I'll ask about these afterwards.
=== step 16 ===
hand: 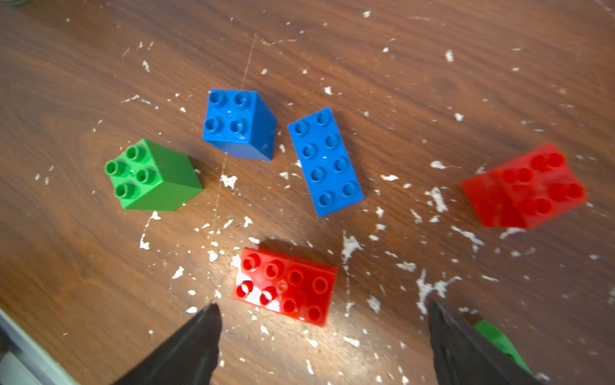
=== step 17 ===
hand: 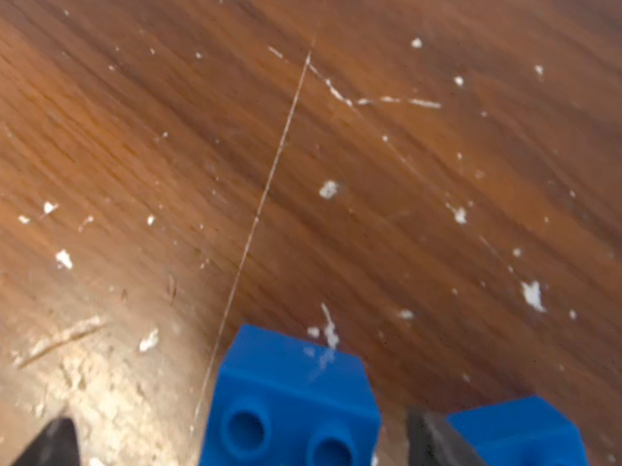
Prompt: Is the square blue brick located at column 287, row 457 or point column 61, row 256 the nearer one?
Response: The square blue brick located at column 287, row 457.

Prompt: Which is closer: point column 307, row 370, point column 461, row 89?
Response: Point column 307, row 370.

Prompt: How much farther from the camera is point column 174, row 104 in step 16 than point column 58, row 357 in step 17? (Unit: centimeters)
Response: 5.1cm.

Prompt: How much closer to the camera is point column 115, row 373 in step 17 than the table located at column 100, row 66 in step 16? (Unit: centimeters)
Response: 6.5cm.

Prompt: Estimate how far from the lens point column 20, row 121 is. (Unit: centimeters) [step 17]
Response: 13.3cm.

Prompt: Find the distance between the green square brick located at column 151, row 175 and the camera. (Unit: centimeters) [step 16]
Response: 13.6cm.

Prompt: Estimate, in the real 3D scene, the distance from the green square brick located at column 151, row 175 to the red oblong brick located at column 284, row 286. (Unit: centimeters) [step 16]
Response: 10.7cm.

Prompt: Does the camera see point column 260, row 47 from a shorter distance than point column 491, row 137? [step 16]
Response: No.

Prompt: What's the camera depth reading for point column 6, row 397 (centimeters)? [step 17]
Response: 13.7cm.

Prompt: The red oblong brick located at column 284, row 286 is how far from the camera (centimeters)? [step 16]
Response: 14.0cm.

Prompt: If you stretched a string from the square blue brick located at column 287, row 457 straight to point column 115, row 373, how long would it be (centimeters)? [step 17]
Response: 6.0cm.

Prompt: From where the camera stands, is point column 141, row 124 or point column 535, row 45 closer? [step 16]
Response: Point column 535, row 45.

